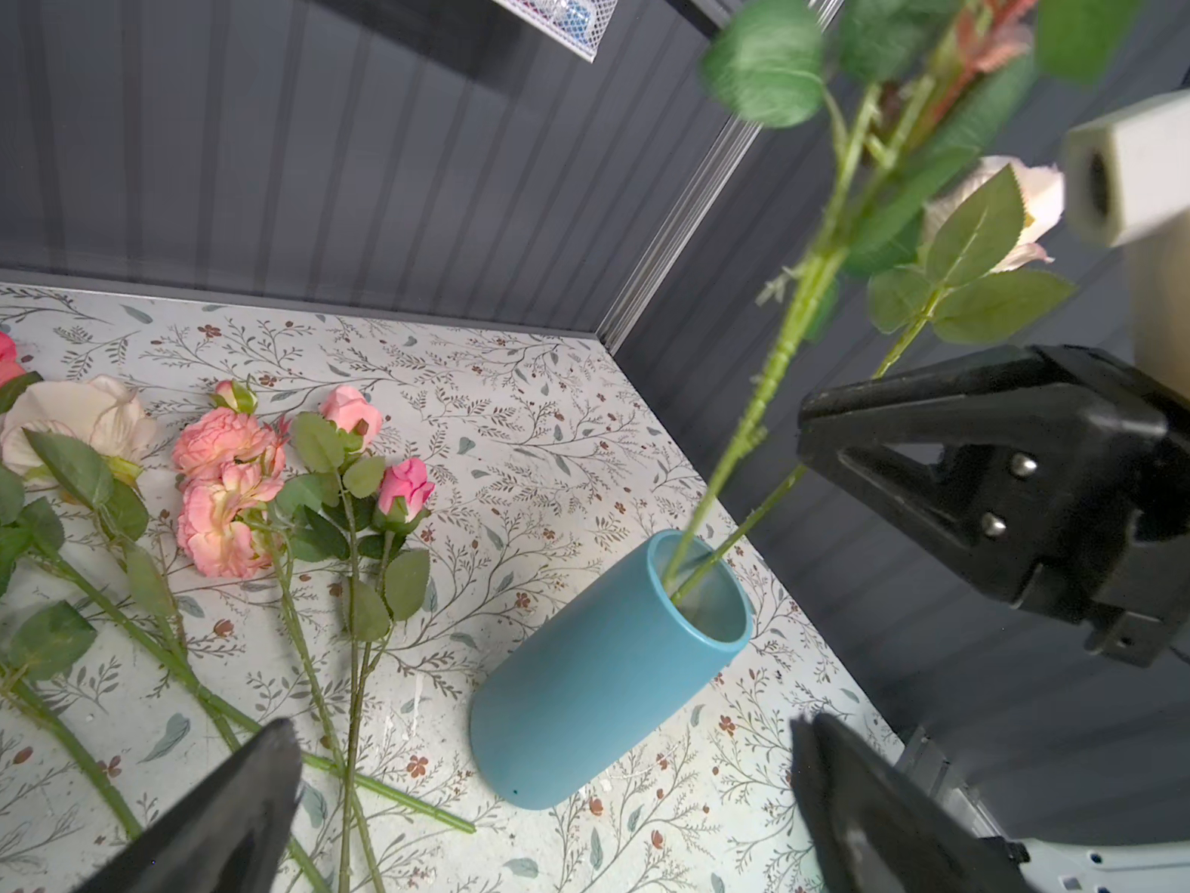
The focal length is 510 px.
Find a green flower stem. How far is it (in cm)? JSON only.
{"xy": [23, 696], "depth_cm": 27.5}
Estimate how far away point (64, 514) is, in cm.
34.6
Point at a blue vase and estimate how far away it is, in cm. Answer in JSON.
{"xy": [617, 662], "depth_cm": 27.3}
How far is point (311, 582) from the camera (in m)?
0.40
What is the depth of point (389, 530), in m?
0.44
